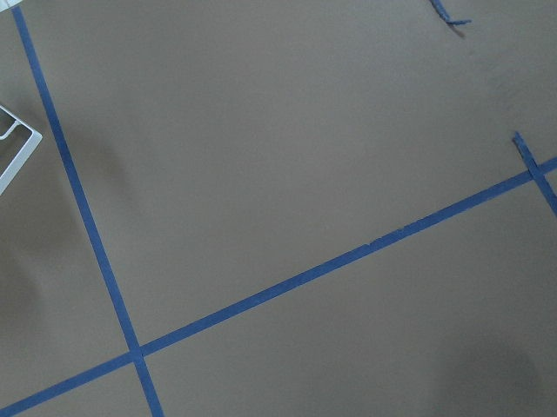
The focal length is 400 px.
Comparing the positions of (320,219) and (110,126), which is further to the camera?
(110,126)

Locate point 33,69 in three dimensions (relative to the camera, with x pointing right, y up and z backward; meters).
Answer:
(-0.260, 0.151, -0.427)

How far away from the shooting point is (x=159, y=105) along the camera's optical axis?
40.9 centimetres

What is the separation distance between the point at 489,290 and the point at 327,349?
0.152m

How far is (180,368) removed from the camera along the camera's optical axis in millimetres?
367

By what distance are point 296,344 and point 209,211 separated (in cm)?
14.7

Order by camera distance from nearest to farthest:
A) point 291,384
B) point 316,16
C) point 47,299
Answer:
1. point 291,384
2. point 47,299
3. point 316,16

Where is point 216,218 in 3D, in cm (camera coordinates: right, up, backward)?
(-6.0, -0.7, -38.7)

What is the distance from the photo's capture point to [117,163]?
1.322 feet

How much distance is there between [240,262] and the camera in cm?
37.8

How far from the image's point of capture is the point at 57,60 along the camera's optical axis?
42.6cm

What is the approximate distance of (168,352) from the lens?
1.214 feet

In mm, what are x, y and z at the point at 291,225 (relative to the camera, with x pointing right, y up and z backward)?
(11, -14, -380)

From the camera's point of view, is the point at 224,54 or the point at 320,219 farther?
the point at 224,54

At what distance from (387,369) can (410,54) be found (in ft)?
0.980

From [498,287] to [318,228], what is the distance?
166mm

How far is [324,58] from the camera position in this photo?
15.91 inches

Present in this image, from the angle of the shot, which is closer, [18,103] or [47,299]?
[47,299]

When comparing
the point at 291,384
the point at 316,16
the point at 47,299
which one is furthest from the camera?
the point at 316,16

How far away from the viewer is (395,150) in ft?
1.259

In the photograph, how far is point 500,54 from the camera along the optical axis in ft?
1.282

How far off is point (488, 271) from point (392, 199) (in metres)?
0.105

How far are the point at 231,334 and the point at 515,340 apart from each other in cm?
24.8
